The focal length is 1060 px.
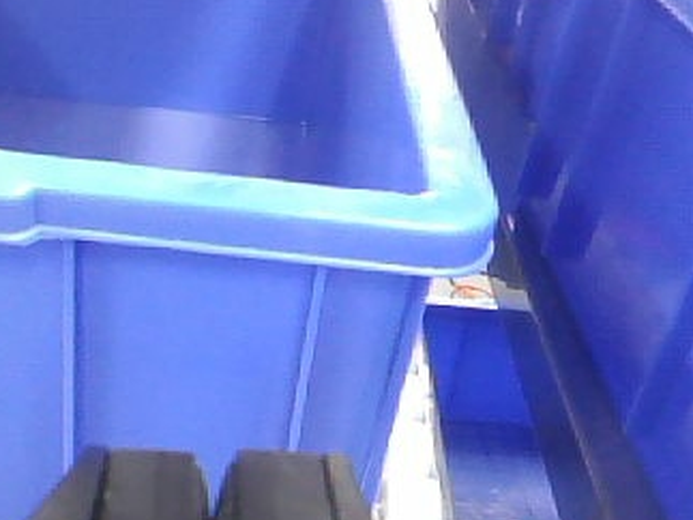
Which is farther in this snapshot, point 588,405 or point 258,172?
point 258,172

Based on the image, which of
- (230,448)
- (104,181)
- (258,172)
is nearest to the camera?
(104,181)

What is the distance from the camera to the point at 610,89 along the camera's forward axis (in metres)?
0.53

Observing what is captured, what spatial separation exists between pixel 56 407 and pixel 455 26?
609 millimetres

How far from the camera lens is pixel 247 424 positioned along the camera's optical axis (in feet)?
1.03

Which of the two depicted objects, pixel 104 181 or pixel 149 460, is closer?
pixel 149 460

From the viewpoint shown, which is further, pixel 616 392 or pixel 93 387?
pixel 616 392

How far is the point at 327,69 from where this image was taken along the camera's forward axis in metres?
0.61

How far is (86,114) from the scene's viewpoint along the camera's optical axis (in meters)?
0.68

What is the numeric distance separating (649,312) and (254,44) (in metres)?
0.34

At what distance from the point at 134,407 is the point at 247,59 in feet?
1.40

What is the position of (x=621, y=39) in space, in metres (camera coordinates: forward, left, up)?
(0.518, -0.124, 0.101)

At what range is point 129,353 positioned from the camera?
0.962ft

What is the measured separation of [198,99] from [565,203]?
0.26m

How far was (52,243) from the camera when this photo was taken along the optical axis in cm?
26.8

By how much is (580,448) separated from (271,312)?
213 mm

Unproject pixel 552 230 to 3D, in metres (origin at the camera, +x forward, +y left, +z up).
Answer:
(0.591, -0.108, 0.015)

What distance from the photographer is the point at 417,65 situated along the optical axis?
361 mm

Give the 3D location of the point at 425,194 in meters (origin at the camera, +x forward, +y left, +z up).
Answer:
(0.283, -0.020, 0.017)

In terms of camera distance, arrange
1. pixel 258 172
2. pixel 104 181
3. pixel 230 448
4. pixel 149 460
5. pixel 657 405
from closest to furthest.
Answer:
1. pixel 149 460
2. pixel 104 181
3. pixel 230 448
4. pixel 657 405
5. pixel 258 172

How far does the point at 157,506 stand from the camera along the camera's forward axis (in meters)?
0.10

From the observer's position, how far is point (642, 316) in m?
0.46

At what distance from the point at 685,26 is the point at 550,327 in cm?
16.8
